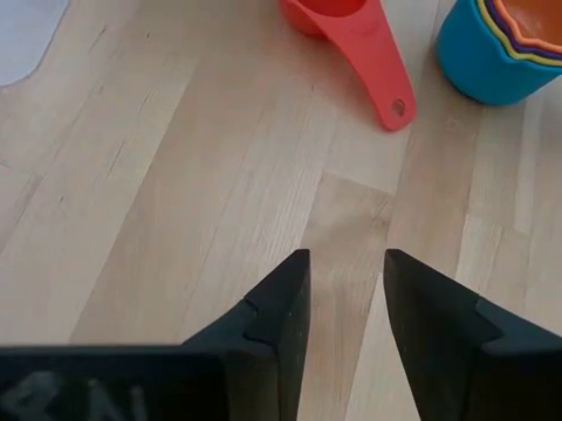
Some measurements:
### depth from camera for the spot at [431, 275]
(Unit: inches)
Roughly 3.5 in.

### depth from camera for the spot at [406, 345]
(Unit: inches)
Roughly 3.4 in.

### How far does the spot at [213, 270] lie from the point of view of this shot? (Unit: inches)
Roughly 7.9 in.

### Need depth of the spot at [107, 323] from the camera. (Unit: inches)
Roughly 7.4 in.

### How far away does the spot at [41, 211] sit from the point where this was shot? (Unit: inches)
Roughly 7.8 in.

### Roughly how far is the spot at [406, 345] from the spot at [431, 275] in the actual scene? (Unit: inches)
Roughly 0.7 in.

